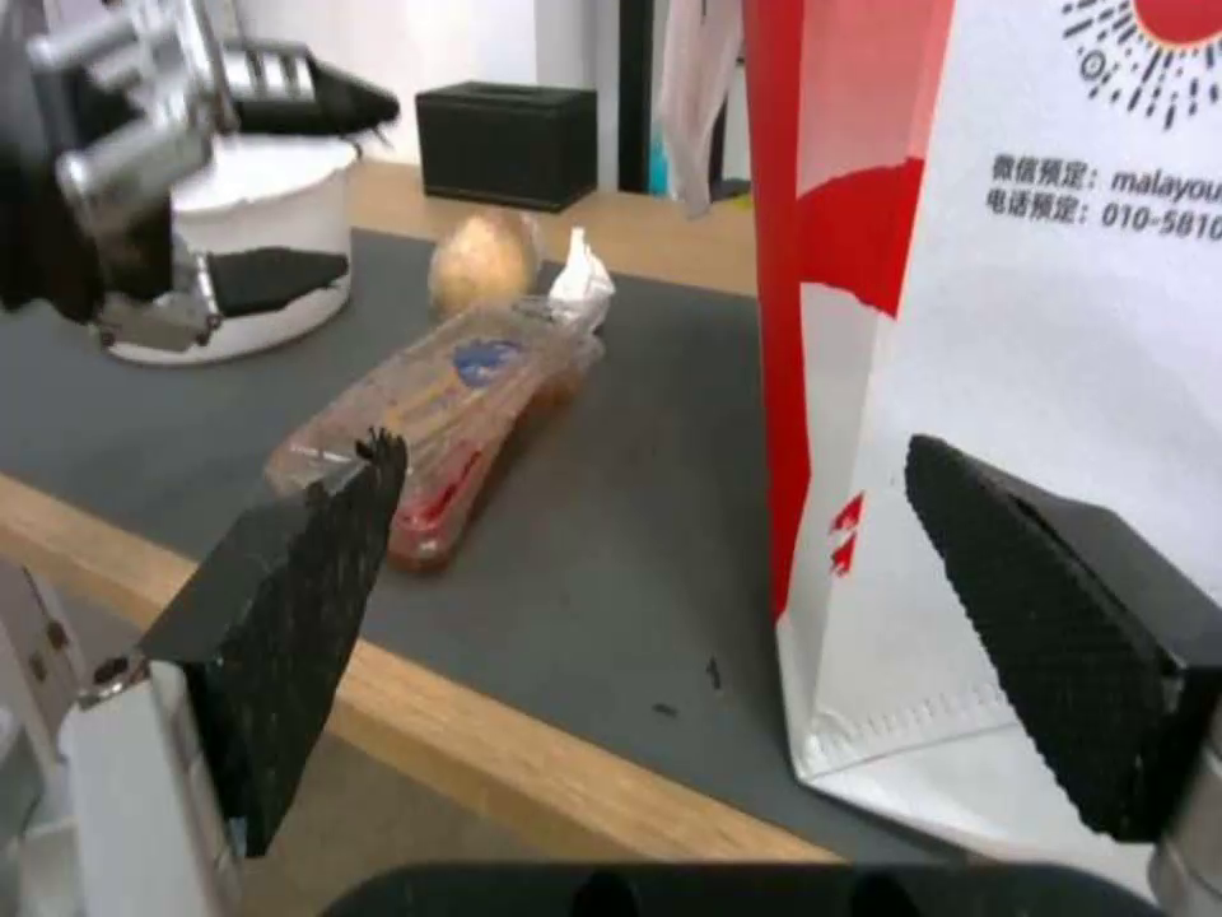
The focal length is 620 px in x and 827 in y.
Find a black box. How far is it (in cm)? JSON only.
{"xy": [498, 144], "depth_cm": 74.7}
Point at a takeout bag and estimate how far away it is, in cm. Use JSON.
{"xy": [987, 176], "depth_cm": 15.6}
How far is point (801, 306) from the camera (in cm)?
21.0
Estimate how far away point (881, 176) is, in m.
0.174
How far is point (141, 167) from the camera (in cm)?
20.3
